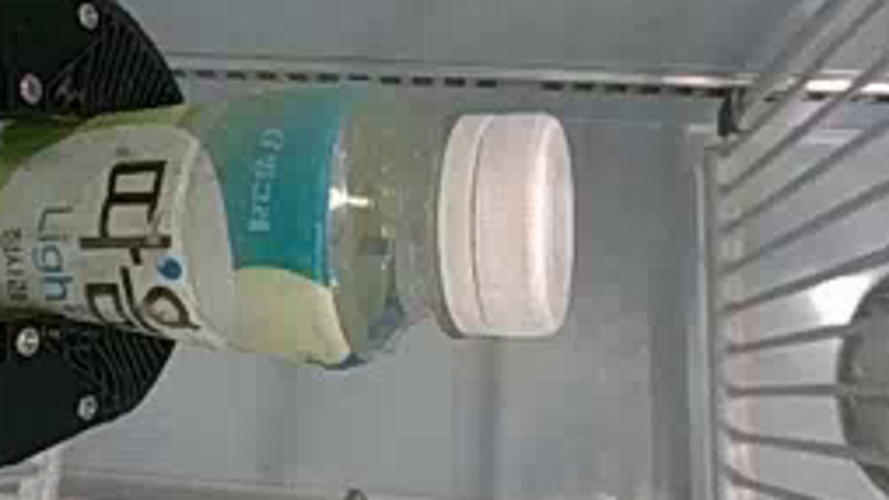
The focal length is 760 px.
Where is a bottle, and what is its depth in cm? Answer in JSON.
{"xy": [281, 222], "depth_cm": 12.3}
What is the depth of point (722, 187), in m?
0.33
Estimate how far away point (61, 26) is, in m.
0.14
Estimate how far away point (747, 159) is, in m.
0.32
